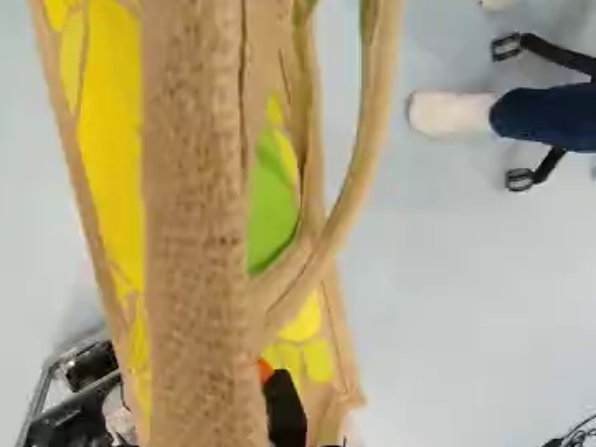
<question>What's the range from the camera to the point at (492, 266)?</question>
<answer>About 1.46 m</answer>
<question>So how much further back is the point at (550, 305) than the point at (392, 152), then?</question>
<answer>About 0.41 m</answer>
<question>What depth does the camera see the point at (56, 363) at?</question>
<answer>About 0.85 m</answer>
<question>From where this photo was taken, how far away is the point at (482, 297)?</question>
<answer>About 1.47 m</answer>
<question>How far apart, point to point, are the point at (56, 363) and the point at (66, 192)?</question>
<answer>About 0.43 m</answer>
